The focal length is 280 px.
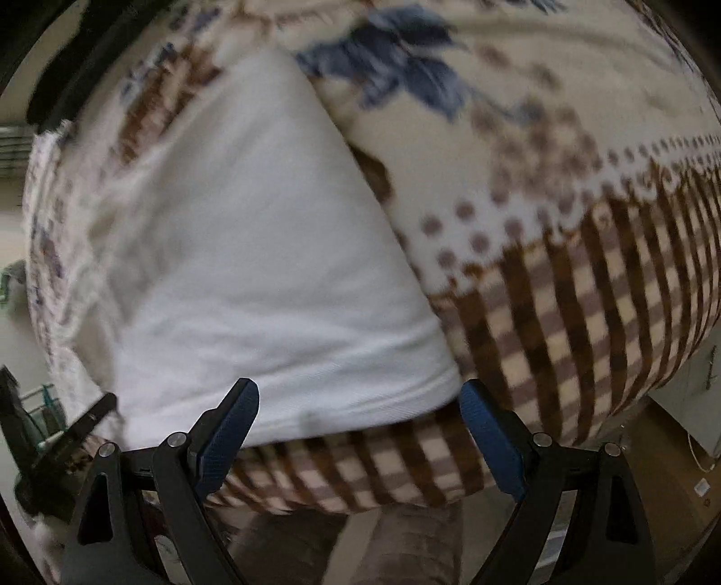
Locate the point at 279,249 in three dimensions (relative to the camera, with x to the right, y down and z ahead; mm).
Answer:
(-42, -30, 141)

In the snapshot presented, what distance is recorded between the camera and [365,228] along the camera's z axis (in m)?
0.136

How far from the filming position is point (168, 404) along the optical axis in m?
0.190

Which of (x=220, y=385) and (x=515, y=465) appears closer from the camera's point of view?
(x=515, y=465)

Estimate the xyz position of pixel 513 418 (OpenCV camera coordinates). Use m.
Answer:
(0.056, 0.041, 0.081)

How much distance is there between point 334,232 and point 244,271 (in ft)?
0.191

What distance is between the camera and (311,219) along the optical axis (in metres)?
0.135

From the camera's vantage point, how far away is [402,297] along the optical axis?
0.457 ft

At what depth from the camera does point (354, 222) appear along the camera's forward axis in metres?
0.135

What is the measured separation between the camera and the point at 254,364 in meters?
0.162

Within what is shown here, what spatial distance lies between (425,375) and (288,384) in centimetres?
8.1

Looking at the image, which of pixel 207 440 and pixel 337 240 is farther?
pixel 337 240

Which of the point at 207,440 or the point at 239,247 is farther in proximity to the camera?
the point at 239,247

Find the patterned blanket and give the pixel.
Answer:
(563, 279)

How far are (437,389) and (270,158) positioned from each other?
0.159 metres

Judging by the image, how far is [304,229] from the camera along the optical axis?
13.6cm

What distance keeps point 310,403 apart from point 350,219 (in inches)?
4.30

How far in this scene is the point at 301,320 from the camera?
15.0 cm
